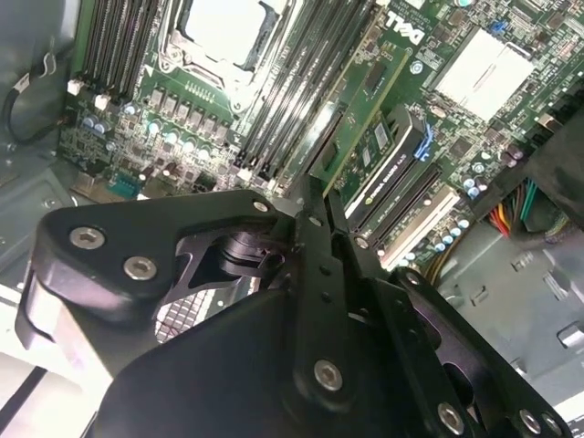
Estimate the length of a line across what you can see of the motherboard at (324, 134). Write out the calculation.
Real span ≈ 36.4 cm
Opposite edges: (60, 134), (545, 134)
Apparent span = 545 - 60 = 485 px
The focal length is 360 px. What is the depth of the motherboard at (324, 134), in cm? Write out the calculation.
Depth = focal length · real span / apparent span = 360 · 36.4 / 485 = 27.0 cm
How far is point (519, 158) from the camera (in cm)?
24.7
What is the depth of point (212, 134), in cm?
27.5
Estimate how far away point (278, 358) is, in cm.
7.3
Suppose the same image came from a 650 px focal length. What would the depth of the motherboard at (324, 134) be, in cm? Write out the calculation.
Depth = focal length · real span / apparent span = 650 · 36.4 / 485 = 48.8 cm
